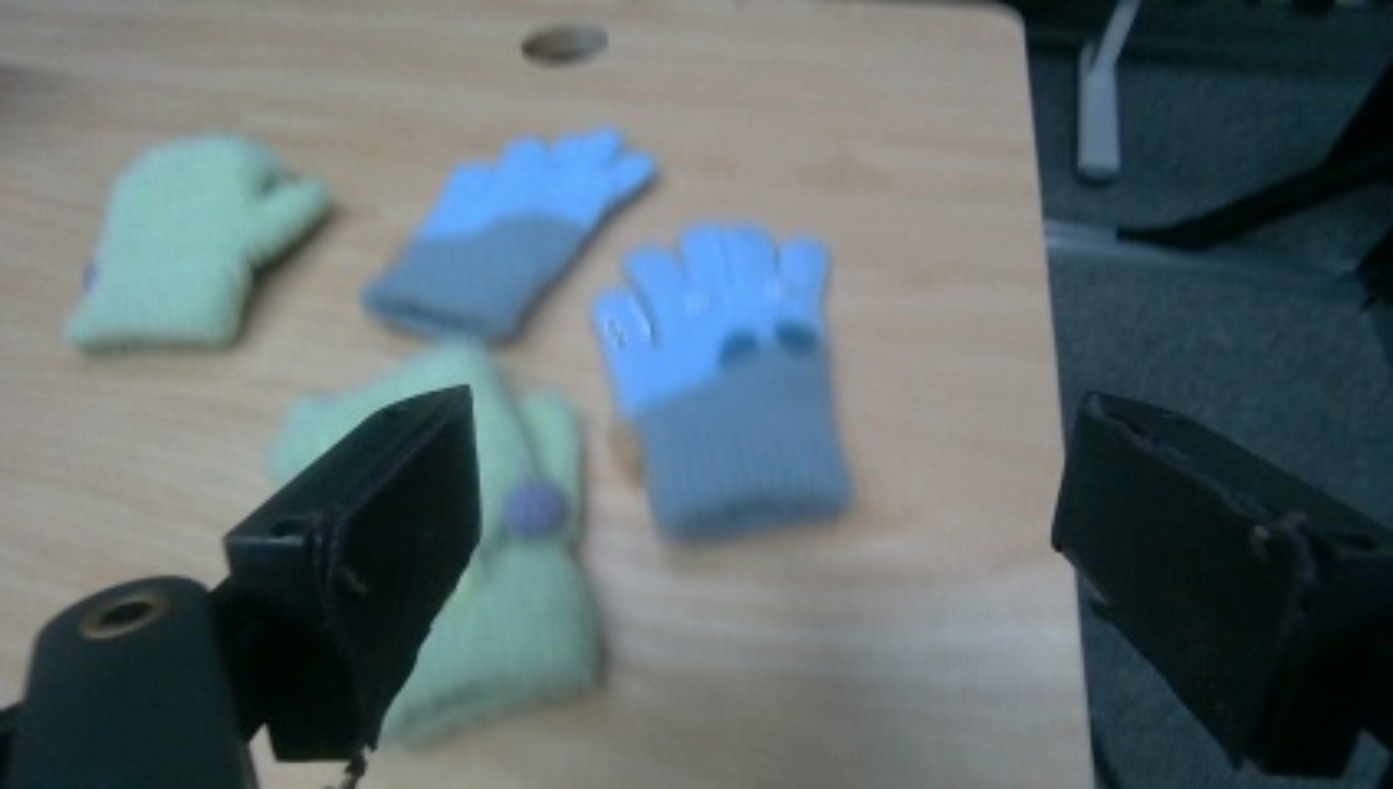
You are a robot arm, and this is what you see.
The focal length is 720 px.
<question>Judging by the image, how wide do you think the grey cuff at (740, 448) is, in mm? Answer in a sentence.</question>
<answer>I'd put it at 55 millimetres.</answer>
<question>Which is closer: the green mitten at (211, 212), the grey cuff at (740, 448)? Answer in a sentence.</question>
<answer>That's the grey cuff.</answer>
